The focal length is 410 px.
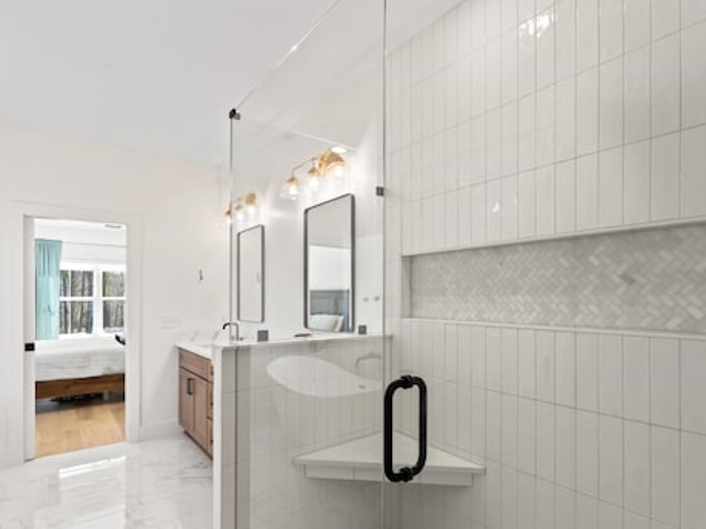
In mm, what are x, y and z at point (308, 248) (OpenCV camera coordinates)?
(-200, -67, 1864)

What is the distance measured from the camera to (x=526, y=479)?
1520 millimetres

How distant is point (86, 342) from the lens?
5529mm

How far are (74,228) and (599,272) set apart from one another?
258 inches

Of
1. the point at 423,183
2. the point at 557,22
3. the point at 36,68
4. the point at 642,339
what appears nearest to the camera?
the point at 642,339

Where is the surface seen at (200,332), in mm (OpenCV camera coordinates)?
(-1503, 687, 4047)

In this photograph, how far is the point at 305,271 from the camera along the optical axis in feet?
6.11

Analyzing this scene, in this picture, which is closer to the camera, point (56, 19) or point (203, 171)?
point (56, 19)

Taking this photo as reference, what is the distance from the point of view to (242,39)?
222 cm

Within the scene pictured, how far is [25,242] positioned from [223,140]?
5.78ft

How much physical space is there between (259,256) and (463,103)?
1.20 meters

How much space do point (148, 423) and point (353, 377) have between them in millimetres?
2803

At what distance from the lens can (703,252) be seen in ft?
3.79

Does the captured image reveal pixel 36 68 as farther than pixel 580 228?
Yes

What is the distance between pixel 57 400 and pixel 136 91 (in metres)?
4.04

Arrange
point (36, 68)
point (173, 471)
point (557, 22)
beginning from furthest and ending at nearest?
point (173, 471)
point (36, 68)
point (557, 22)

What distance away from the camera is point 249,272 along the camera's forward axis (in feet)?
7.30

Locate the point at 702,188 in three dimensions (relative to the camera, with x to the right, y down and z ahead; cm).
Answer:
(95, -20, 113)

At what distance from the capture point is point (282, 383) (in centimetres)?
179

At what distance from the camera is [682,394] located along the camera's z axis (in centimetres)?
114

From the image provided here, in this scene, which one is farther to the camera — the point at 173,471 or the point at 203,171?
the point at 203,171

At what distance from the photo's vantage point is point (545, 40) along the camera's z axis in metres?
1.57

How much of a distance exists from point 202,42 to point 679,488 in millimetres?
2730
